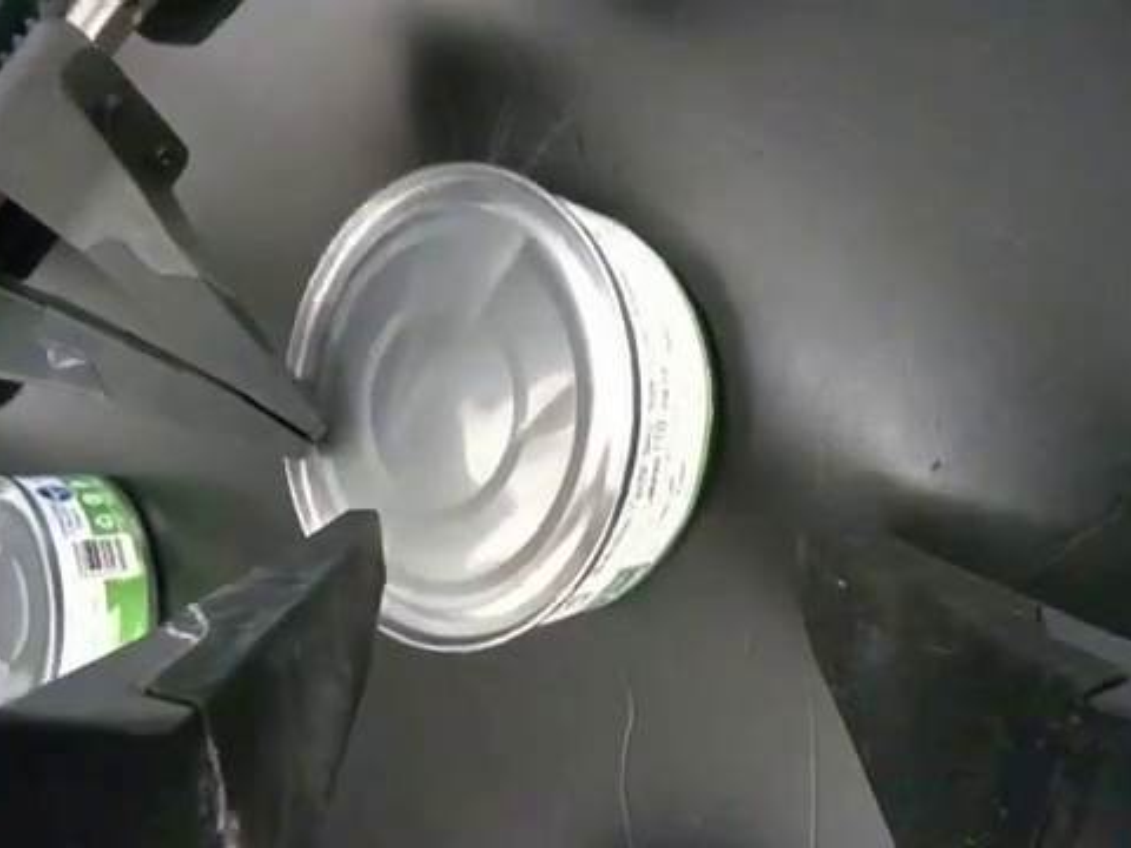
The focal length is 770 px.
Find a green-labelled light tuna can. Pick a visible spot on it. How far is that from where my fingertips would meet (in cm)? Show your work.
Where the fingertips would meet: pixel (605, 554), depth ≈ 10.9 cm
Green-labelled light tuna can: pixel (491, 401), depth ≈ 13.7 cm
Forward = object depth − fingertip depth = 13.7 − 10.9 = 2.8 cm
Right of the fingertips ≈ -1.8 cm
Down from the fingertips ≈ -2.3 cm
Distance = √(forward² + right² + down²) = √(2.8² + (-1.8)² + (-2.3)²) = 4.0 cm
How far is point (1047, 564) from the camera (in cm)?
11.3
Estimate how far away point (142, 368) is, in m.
0.15
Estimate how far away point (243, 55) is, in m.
0.24
